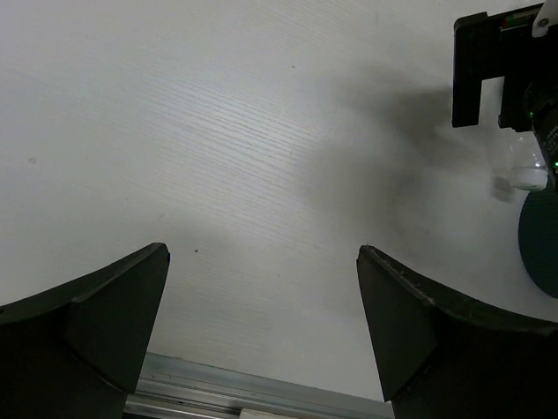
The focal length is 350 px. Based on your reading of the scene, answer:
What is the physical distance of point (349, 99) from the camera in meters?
0.353

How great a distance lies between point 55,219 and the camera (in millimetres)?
278

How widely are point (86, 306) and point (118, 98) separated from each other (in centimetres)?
25.5

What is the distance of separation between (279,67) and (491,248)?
310 mm

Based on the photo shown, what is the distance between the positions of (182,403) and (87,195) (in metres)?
0.201

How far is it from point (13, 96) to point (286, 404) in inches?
14.21

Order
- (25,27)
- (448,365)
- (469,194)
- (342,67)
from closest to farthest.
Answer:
(448,365) < (25,27) < (342,67) < (469,194)

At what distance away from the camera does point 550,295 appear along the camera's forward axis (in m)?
0.420

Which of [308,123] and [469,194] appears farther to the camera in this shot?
[469,194]

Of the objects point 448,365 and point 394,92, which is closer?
point 448,365

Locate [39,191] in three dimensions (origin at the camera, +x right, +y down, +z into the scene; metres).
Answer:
(-0.195, -0.014, 0.276)

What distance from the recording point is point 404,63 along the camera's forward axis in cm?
37.1

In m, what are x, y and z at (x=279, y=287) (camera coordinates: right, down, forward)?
(0.001, 0.074, 0.329)

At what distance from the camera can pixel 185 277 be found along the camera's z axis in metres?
0.305

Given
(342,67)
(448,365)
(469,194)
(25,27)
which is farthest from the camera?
(469,194)

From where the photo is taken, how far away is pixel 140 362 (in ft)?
0.400

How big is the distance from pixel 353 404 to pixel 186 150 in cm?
30.0

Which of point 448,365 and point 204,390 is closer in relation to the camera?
point 448,365

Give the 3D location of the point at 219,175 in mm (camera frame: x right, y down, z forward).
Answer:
(-54, -31, 316)

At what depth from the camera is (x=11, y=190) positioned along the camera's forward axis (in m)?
0.270

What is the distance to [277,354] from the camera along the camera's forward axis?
32.7cm

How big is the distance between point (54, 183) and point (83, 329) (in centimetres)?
24.1

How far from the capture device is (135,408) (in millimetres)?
293
